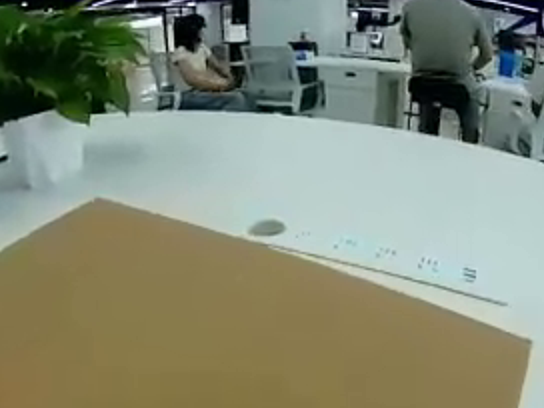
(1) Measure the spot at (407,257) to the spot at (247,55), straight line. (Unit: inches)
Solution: 135.6
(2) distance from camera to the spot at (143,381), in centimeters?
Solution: 13.0
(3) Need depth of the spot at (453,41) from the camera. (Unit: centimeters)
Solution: 223.2
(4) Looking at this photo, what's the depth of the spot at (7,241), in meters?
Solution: 0.462
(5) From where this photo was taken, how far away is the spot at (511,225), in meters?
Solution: 0.473
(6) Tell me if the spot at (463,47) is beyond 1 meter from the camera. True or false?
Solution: True
